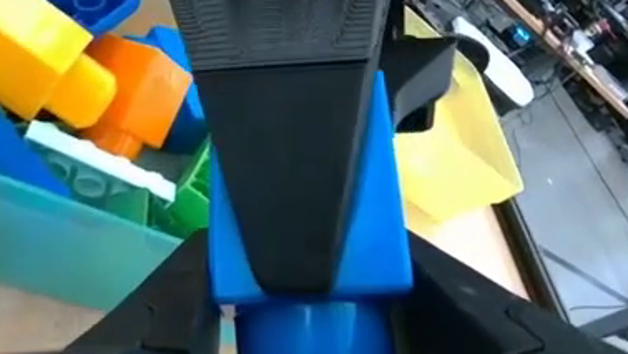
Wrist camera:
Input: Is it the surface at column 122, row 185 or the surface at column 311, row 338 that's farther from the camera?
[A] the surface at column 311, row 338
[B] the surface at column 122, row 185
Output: B
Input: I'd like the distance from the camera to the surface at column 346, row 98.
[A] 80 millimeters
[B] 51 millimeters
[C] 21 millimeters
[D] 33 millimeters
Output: A
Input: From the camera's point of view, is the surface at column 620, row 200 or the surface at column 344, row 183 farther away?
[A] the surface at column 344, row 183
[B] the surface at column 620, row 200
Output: B
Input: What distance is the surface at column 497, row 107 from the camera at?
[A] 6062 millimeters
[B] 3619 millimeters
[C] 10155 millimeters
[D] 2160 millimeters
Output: D
